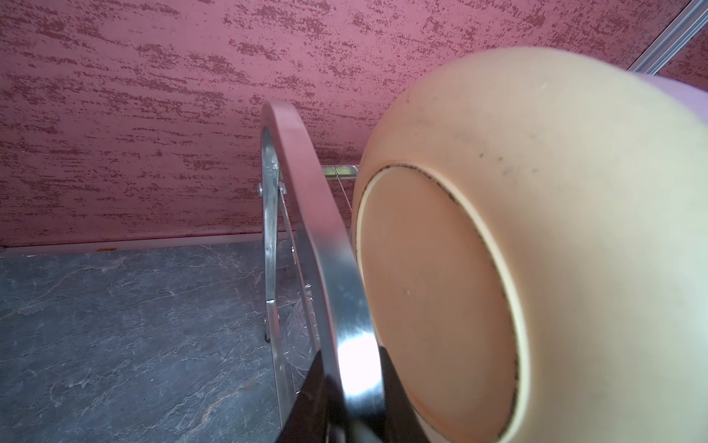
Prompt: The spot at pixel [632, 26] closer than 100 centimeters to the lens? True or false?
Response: true

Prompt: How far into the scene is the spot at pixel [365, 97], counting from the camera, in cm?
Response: approx. 39.6 centimeters

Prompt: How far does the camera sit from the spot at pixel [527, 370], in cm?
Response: approx. 7.0 centimeters

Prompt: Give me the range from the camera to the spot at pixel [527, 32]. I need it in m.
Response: approx. 0.396 meters

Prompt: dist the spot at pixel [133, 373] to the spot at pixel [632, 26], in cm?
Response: approx. 98.5 centimeters

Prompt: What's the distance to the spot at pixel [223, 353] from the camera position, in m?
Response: approx. 0.398 meters

